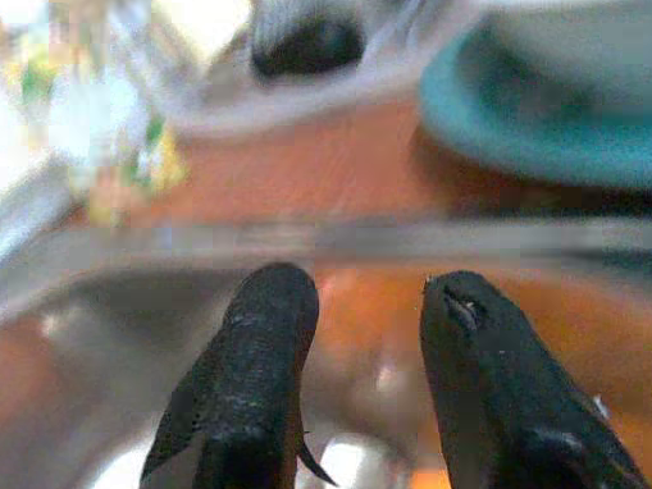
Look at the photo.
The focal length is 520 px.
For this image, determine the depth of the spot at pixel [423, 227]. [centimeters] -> 22.4 cm
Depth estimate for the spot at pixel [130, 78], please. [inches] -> 12.9 in
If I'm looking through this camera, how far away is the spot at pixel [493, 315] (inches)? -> 3.1 in
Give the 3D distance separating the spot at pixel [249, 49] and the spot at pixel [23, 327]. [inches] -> 11.2 in
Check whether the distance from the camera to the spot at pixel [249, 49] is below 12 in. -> no
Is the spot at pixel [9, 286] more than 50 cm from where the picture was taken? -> no
